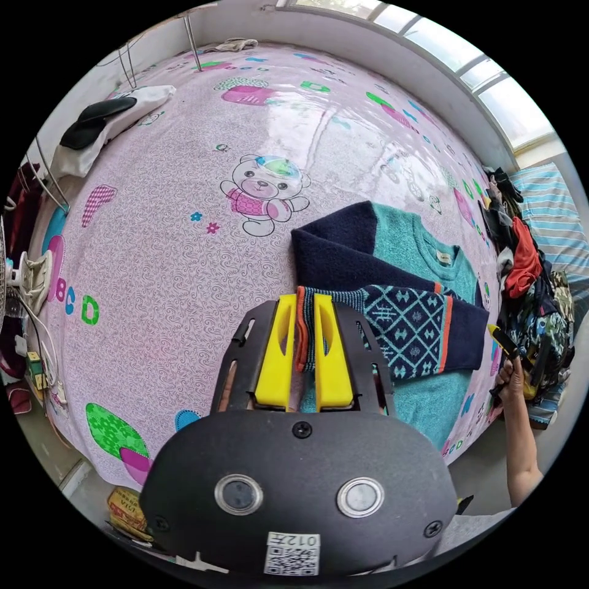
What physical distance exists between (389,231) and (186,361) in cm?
31.6

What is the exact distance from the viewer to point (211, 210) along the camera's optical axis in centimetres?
17.6

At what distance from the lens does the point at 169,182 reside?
16.4 cm

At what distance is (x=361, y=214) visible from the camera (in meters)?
0.207

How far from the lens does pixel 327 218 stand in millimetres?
196

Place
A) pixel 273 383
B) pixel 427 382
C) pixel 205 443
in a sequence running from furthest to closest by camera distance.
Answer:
1. pixel 427 382
2. pixel 273 383
3. pixel 205 443

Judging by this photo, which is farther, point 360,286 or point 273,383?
point 360,286

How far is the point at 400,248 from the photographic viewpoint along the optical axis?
22.6 cm

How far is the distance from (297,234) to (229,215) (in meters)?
0.085

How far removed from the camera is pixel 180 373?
0.516 ft

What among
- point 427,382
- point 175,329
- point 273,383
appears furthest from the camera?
point 427,382

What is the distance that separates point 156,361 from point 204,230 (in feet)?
0.527

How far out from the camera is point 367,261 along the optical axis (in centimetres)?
19.8

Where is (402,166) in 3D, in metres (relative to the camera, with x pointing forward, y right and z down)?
(0.265, 0.231, -0.290)

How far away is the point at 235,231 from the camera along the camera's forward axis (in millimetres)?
181

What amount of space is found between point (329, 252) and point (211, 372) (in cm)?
18.6

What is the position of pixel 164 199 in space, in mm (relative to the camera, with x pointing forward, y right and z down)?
(162, -171, -130)

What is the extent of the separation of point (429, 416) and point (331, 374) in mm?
357

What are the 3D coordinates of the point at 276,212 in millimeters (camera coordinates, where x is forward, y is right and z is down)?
(192, -24, -105)

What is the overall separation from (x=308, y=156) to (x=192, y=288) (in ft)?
0.812

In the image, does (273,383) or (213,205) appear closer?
(273,383)

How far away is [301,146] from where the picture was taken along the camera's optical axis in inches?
8.28
